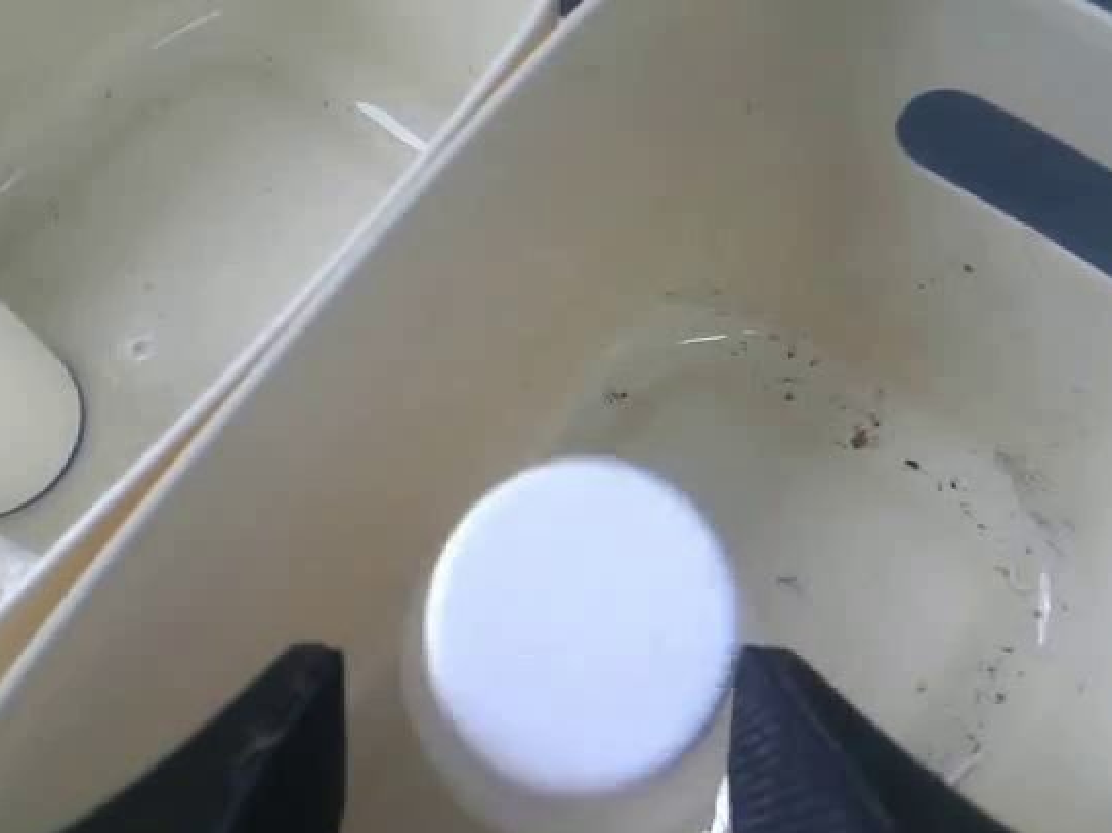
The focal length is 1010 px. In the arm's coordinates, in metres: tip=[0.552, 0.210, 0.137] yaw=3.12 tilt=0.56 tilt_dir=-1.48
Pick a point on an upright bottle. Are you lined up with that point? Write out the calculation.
Upright bottle: pixel (576, 637)
Spot straight below the gripper: (543, 715)
Offset right in the image ≈ 0.004 m
Offset up in the image ≈ 0.009 m
Image right, in the arm's axes = (cos(yaw), sin(yaw)) = (cos(3.12), sin(3.12)) = (-1.000, 0.022)
Image up, in the arm's axes = (-sin(yaw), cos(yaw)) = (-0.022, -1.000)
Move = offset right × image right + offset up × image up = 0.004 × (-1.000, 0.022) + 0.009 × (-0.022, -1.000) = (-0.004, -0.009) m
New position = tip + move = (0.552, 0.210) + (-0.004, -0.009) = (0.548, 0.201) m
Distance to move = √((-0.004)² + (-0.009)²) = 0.010 m
Lined up (within 0.02 m)? 0.010 < 0.02, so yes
